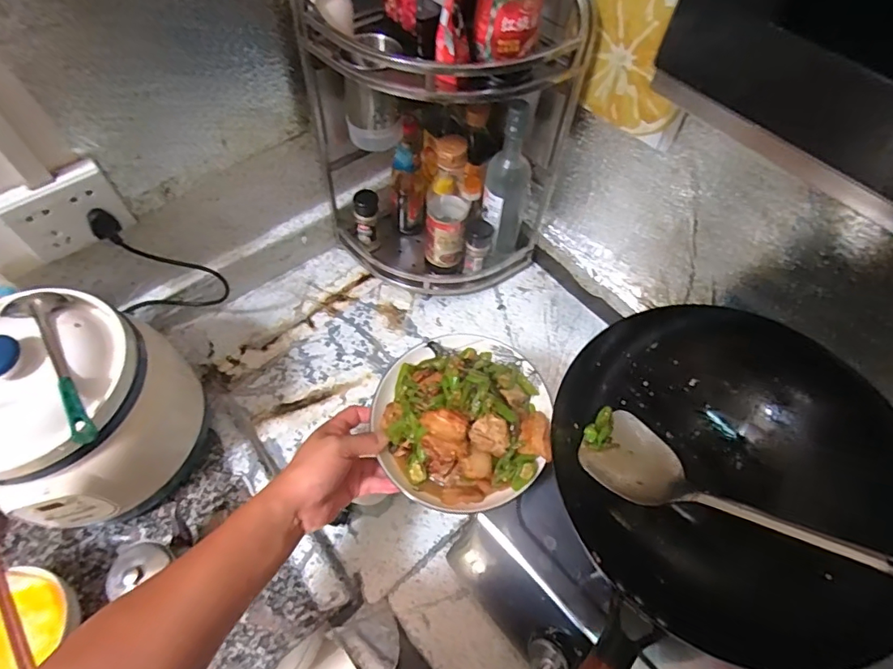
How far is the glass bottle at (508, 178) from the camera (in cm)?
72.3
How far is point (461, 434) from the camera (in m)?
0.476
